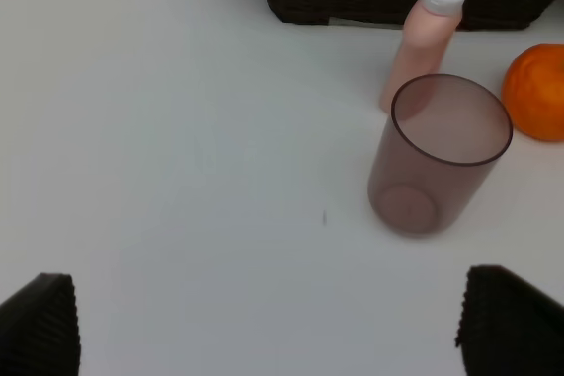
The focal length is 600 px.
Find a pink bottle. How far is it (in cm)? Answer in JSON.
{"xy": [425, 40], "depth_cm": 41.0}
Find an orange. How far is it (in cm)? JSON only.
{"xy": [536, 91], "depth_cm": 43.3}
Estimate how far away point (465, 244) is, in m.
0.41
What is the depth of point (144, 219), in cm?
40.8
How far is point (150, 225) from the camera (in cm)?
40.5
